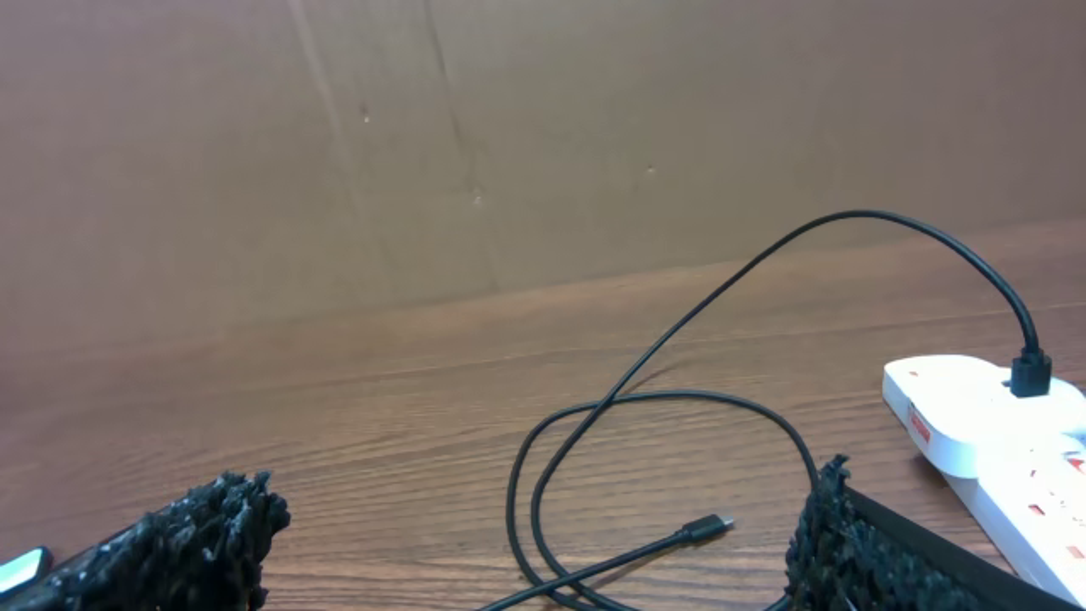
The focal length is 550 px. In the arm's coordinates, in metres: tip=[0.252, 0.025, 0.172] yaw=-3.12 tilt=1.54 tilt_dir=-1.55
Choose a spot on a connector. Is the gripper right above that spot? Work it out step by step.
Connector: at (1030, 367)
Where the gripper would land: below the picture
Error right in the picture ≈ 0.214 m
Error up in the picture ≈ 0.147 m
Picture right, in the arm's axes = (cos(yaw), sin(yaw)) = (cos(-3.12), sin(-3.12)) = (-1.000, -0.022)
Picture up, in the arm's axes = (-sin(yaw), cos(yaw)) = (0.022, -1.000)
Move = error right × picture right + error up × picture up = 0.214 × (-1.000, -0.022) + 0.147 × (0.022, -1.000) = (-0.211, -0.152) m
Goal = tip + move = (0.252, 0.025) + (-0.211, -0.152) = (0.041, -0.127) m
Distance to move = √((-0.211)² + (-0.152)²) = 0.260 m
Lined up (within 0.02 m)? 0.260 ≥ 0.02, so no
